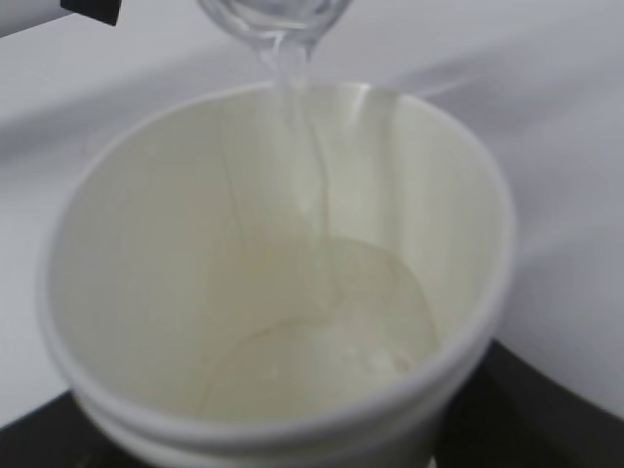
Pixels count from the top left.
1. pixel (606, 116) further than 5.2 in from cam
Yes
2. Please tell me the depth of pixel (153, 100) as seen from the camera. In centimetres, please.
It's roughly 38.1 cm from the lens.
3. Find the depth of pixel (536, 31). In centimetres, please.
34.3 cm, roughly.
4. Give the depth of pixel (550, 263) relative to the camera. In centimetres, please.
Maybe 19.9 cm.
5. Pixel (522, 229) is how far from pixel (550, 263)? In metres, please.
0.022 m
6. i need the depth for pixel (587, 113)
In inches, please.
That's 10.4 in.
